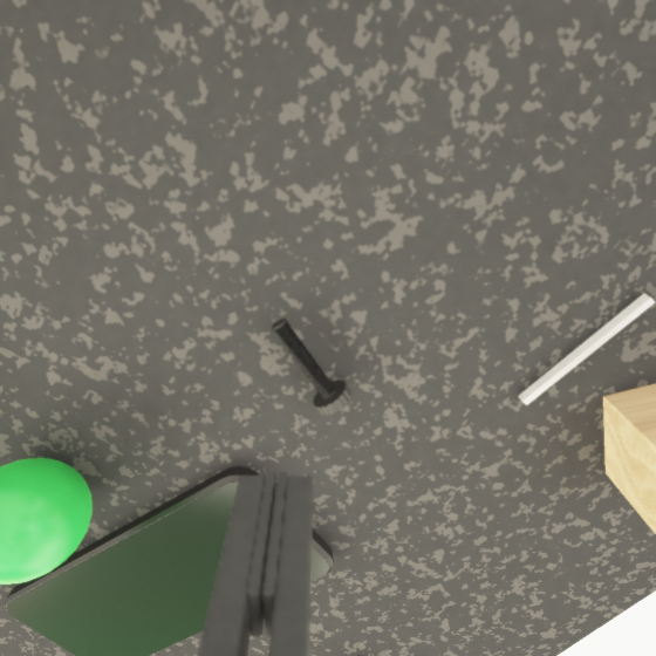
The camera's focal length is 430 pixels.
> I want to know how far the driver bit is from the camera. No need to be exact.
153 millimetres
> If I want the fingers aimed exactly at the phone, how do I shift them without going forward? No need to be exact.
Left: 71 millimetres and down: 102 millimetres
> what's the in-plane offset to the driver bit from the tool tip's line
No need to be exact.
Right: 106 millimetres and up: 14 millimetres
> how far in front of the tool tip is the phone, along the approach
No need to be exact.
47 millimetres
> side-to-side offset of the bolt from fingertips
No need to be exact.
Right: 14 millimetres
> In gripper-forward terms, how far away is the ball from the tips? No need to be exact.
24 millimetres
